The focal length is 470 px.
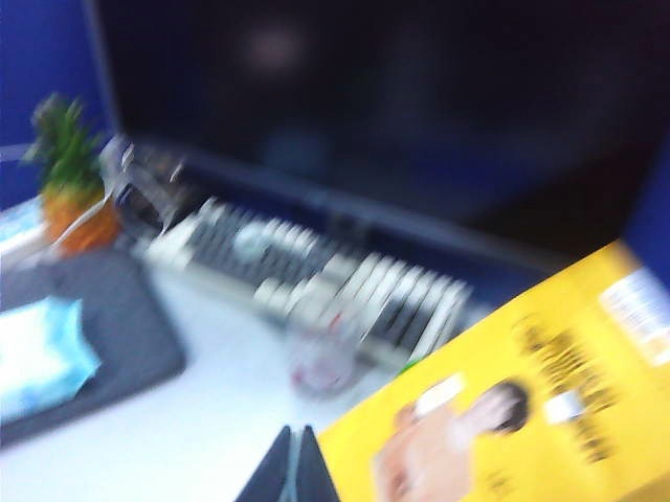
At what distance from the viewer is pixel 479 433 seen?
0.310m

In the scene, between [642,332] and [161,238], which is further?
[161,238]

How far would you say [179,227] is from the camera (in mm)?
737

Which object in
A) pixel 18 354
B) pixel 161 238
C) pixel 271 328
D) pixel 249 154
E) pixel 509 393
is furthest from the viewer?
pixel 161 238

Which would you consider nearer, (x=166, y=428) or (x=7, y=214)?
(x=166, y=428)

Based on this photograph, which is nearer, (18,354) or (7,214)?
(18,354)

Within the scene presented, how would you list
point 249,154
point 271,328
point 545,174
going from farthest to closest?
point 271,328
point 249,154
point 545,174

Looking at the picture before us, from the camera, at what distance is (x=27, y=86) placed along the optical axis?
71.5 cm

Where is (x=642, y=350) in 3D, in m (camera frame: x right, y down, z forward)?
(0.168, 0.057, 0.267)

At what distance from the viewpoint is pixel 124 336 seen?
0.566 metres

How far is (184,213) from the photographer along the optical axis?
2.532 ft

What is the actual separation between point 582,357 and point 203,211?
611mm

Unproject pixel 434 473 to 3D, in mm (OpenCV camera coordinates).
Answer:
(63, 149, 319)

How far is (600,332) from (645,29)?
221 millimetres

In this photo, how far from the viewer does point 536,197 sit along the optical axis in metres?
0.434

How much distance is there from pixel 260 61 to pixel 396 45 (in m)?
0.154

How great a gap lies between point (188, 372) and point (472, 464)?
0.365 metres

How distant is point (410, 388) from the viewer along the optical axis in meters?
0.376

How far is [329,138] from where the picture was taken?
19.92 inches

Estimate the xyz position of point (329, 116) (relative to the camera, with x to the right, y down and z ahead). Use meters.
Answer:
(-0.012, -0.138, 0.493)

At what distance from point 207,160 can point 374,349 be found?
1.037 ft

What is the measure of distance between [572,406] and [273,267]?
0.449m

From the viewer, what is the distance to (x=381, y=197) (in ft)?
1.679
